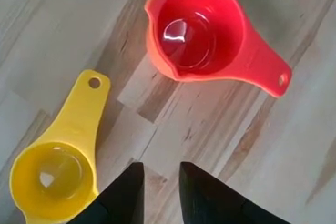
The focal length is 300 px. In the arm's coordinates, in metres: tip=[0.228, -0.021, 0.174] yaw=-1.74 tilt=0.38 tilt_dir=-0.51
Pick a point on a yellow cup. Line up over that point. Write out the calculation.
Yellow cup: at (54, 173)
Going straight down, the gripper lands at: (123, 146)
Offset right in the picture ≈ -0.067 m
Offset up in the picture ≈ -0.025 m
Picture right, in the arm's axes = (cos(yaw), sin(yaw)) = (cos(-1.74), sin(-1.74)) = (-0.168, -0.986)
Picture up, in the arm's axes = (-sin(yaw), cos(yaw)) = (0.986, -0.168)
Move = offset right × picture right + offset up × picture up = -0.067 × (-0.168, -0.986) + (-0.025) × (0.986, -0.168) = (-0.013, 0.070) m
Target = tip + move = (0.228, -0.021) + (-0.013, 0.070) = (0.215, 0.049) m
Distance to move = √((-0.013)² + 0.070²) = 0.071 m
Lined up before moving (within 0.02 m)? 0.071 ≥ 0.02, so no
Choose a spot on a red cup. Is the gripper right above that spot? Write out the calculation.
Red cup: at (195, 36)
Going straight down, the gripper lands at: (123, 146)
Offset right in the picture ≈ 0.067 m
Offset up in the picture ≈ 0.105 m
Picture right, in the arm's axes = (cos(yaw), sin(yaw)) = (cos(-1.74), sin(-1.74)) = (-0.168, -0.986)
Picture up, in the arm's axes = (-sin(yaw), cos(yaw)) = (0.986, -0.168)
Move = offset right × picture right + offset up × picture up = 0.067 × (-0.168, -0.986) + 0.105 × (0.986, -0.168) = (0.092, -0.084) m
Target = tip + move = (0.228, -0.021) + (0.092, -0.084) = (0.320, -0.105) m
Distance to move = √(0.092² + (-0.084)²) = 0.125 m
Lined up (within 0.02 m)? 0.125 ≥ 0.02, so no
